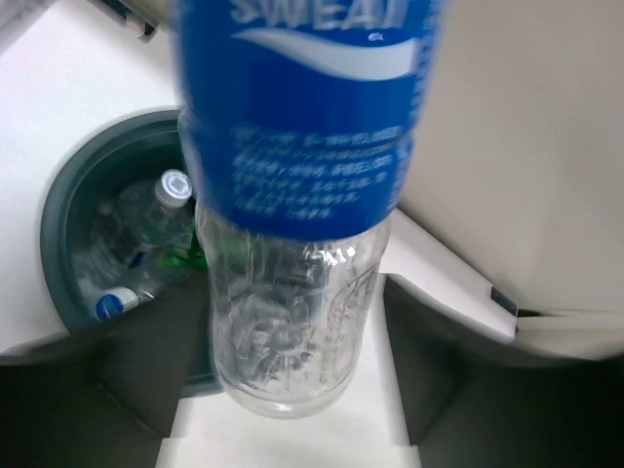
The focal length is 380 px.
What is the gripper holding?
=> A clear plastic bottle with a blue label
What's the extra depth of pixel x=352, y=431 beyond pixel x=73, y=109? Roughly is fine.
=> 5 inches farther.
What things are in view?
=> Plastic bottles, a round bin, gripper fingers
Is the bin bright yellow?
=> No, the bin is dark grey-green.
